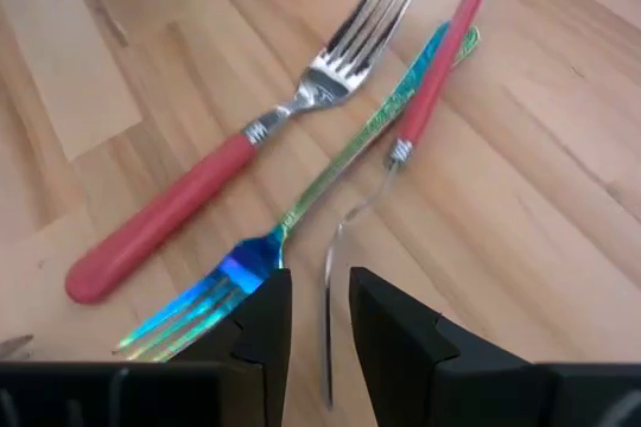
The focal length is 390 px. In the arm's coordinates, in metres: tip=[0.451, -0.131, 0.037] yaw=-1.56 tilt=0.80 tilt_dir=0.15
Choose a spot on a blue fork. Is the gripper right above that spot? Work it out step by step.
Blue fork: at (222, 285)
Spot straight below the gripper: (330, 307)
Offset right in the image ≈ -0.041 m
Offset up in the image ≈ 0.008 m
Image right, in the arm's axes = (cos(yaw), sin(yaw)) = (cos(-1.56), sin(-1.56)) = (0.011, -1.000)
Image up, in the arm's axes = (-sin(yaw), cos(yaw)) = (1.000, 0.011)
Move = offset right * image right + offset up * image up = -0.041 * (0.011, -1.000) + 0.008 * (1.000, 0.011) = (0.008, 0.041) m
New position = tip + move = (0.451, -0.131) + (0.008, 0.041) = (0.459, -0.090) m
Length of the move = sqrt(0.008^2 + 0.041^2) = 0.042 m
Lined up (within 0.02 m)? 0.042 >= 0.02, so no
